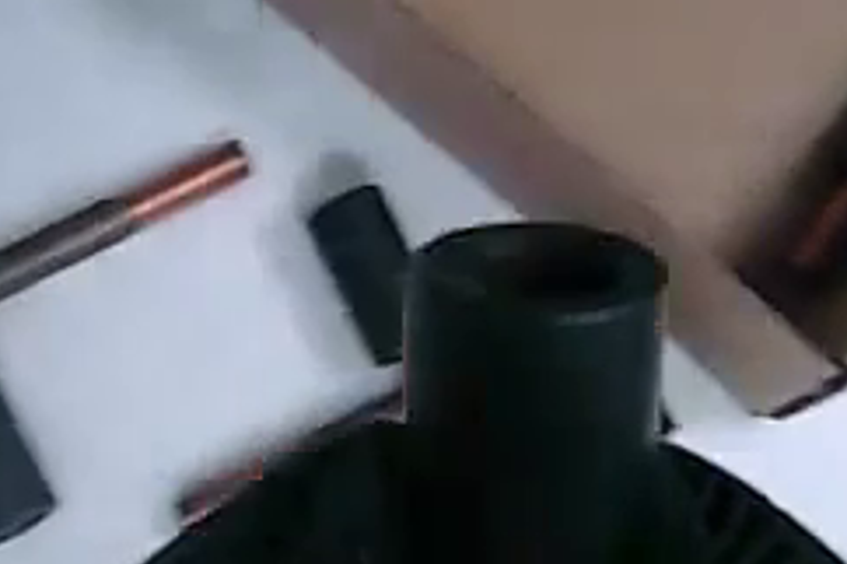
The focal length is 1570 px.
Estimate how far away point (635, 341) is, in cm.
12.3
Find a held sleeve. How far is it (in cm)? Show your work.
Position in the image: (533, 348)
Edges: (395, 478), (664, 495)
Size in pixels = sqrt((664 - 395)^2 + (495 - 478)^2) = 270 px
Actual size ≈ 2.2 cm
Distance = focal length * actual size / size in pixels = 1570 * 2.2 / 270 = 12.8 cm
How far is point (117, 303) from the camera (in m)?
0.31
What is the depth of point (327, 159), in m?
0.32
